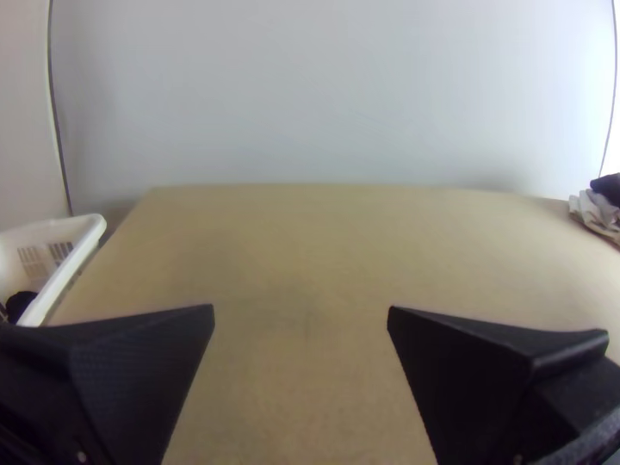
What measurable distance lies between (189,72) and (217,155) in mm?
204

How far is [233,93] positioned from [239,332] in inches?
20.22

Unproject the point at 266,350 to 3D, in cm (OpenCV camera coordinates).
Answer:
(-3.7, 10.1, 24.0)

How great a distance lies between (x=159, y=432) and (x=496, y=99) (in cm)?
86.7

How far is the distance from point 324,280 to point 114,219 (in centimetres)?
66.9

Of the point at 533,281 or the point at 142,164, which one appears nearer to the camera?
the point at 533,281

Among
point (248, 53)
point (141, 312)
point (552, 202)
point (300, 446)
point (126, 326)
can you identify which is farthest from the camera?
point (552, 202)

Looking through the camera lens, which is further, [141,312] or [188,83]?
[188,83]

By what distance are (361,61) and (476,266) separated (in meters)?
0.48

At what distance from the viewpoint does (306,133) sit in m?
0.63

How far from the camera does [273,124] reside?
61.5 centimetres

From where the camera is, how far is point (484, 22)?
0.51m

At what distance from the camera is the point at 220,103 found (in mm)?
582

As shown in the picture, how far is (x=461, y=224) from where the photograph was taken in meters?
0.46

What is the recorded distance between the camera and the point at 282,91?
583mm

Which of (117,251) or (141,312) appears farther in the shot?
(117,251)

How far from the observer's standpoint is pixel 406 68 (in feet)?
1.88

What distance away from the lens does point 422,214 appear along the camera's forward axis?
1.578 feet

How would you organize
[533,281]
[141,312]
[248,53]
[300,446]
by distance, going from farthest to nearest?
[248,53] → [533,281] → [141,312] → [300,446]

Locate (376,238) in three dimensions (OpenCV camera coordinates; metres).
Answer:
(0.093, 0.009, 0.407)

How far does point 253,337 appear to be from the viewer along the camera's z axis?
25.3 centimetres

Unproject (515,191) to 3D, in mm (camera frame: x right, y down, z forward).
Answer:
(632, -128, 749)

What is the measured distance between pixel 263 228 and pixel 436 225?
10.74 inches
